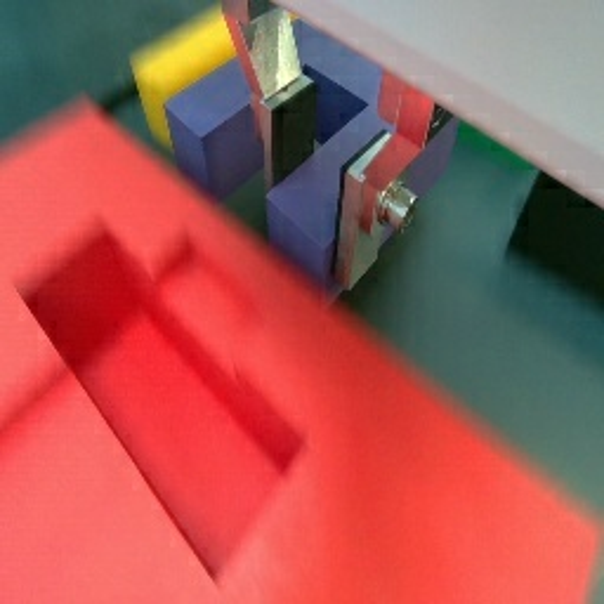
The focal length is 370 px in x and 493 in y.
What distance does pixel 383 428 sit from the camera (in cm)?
9.9

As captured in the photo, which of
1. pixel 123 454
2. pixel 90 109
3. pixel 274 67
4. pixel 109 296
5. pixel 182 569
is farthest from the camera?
pixel 90 109

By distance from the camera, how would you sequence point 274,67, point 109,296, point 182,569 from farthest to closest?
point 109,296 → point 274,67 → point 182,569

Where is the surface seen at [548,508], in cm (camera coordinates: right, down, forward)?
(6.1, 3.7, 8.8)

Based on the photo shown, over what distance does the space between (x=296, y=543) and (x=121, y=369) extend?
11.2 cm

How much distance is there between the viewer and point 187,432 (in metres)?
0.150

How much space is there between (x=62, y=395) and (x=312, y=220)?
9.8cm

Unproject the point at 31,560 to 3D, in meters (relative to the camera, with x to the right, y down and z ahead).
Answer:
(-0.068, 0.050, 0.095)

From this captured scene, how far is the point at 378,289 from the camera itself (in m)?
0.191

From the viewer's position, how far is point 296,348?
112 millimetres

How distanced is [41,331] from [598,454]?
0.210m

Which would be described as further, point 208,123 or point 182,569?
point 208,123

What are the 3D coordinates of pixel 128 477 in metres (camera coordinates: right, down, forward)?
(-0.043, 0.034, 0.095)

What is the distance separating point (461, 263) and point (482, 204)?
0.138ft

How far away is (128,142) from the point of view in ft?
0.545

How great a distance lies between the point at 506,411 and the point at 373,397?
88 millimetres

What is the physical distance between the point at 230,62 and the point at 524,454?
0.666 feet

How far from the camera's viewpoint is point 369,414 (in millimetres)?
101

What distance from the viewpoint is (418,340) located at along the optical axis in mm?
176

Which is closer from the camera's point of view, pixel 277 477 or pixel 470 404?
pixel 277 477

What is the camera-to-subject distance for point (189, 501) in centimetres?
13.7

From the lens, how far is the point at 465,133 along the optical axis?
248 millimetres

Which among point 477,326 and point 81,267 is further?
point 477,326
